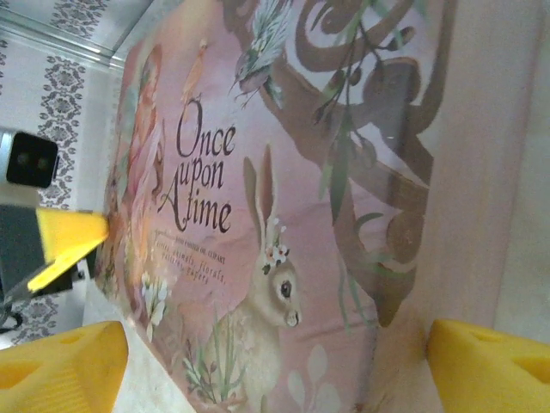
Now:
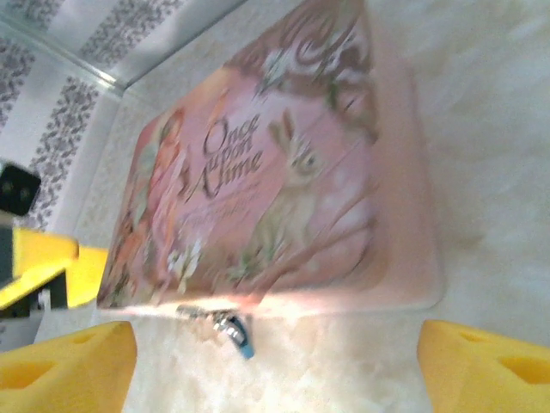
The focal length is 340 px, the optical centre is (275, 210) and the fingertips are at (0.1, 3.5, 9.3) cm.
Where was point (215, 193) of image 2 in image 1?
[183, 225]
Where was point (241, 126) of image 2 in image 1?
[214, 132]
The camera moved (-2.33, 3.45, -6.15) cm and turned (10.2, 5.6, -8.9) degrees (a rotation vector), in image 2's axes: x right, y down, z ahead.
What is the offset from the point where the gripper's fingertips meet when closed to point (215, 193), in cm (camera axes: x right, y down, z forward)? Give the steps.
Same point in image 1: (183, 225)
Lens distortion: small
Corrected for the turn = (183, 225) rotated by (-10.2, -5.6, 8.9) degrees = (138, 270)
Shift in x = 138 - 215 = -77 px
Pixels from centre = 138 - 275 = -137 px
Depth = (focal length · move right - pixels from centre · move ahead) / shift = (340 · (-2.33) - (-137) · (-6.15)) / (-77) = (-792.2 - 842.55) / (-77) = -1634.75 / (-77) = 21.2 cm
Right of the camera = (x - centre x) · depth / focal length = (215 - 275) · 21.2 / 340 = -3.7 cm
Down from the camera = (y - centre y) · depth / focal length = (193 - 210) · 21.2 / 340 = -1.1 cm
Offset = (right, down, depth) - fingertips = (-3.7, -1.1, 21.2) - (0.1, 3.5, 9.3) = (-3.8, -4.6, 11.9) cm
Is that point where the fingertips would close? no
